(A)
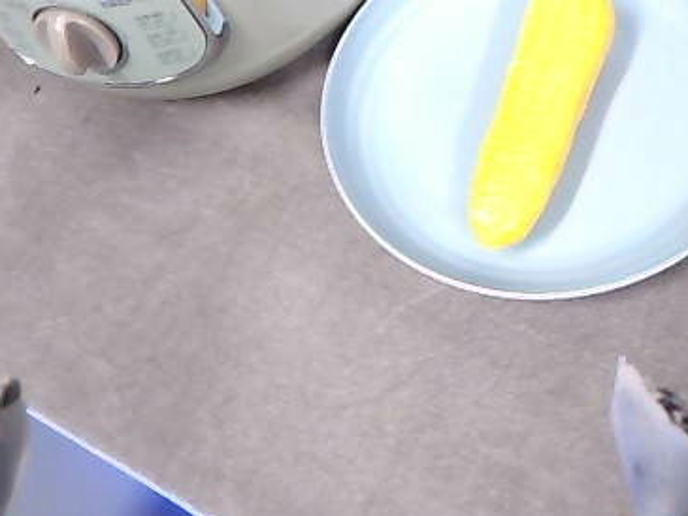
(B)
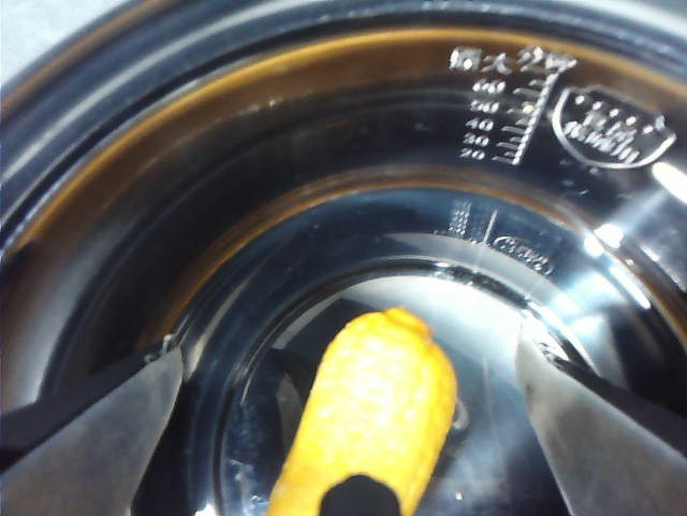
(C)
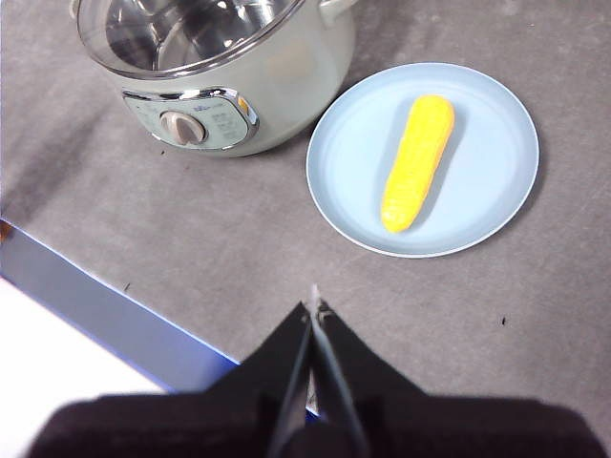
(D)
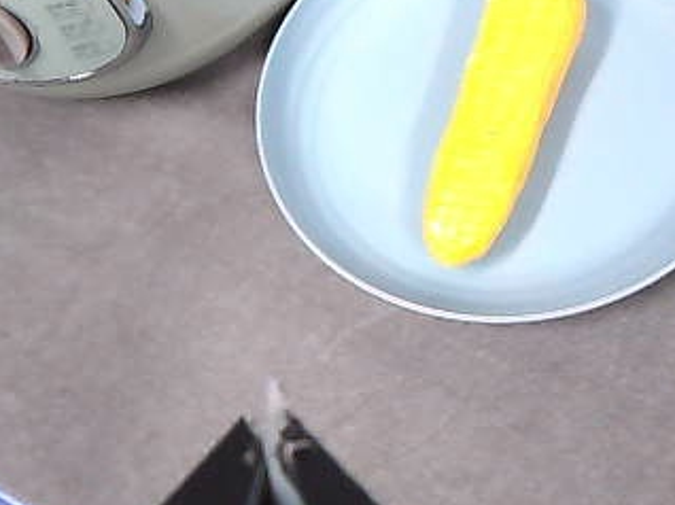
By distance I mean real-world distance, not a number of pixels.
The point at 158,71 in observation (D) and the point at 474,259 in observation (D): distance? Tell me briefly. Roughly 164 mm.
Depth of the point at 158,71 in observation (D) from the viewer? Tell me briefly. Estimated at 421 mm.
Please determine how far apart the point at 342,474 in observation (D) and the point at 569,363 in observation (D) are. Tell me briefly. Just about 268 mm.
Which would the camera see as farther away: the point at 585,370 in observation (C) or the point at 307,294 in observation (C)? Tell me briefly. Looks like the point at 307,294 in observation (C).
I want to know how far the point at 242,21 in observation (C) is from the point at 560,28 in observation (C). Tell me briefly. Estimated: 339 mm.
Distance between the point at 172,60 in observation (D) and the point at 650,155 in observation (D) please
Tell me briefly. Around 202 mm.
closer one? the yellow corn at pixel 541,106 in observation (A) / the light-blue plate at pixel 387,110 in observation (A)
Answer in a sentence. The nearer one is the yellow corn.
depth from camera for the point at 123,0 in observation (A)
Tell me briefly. Close to 362 mm.
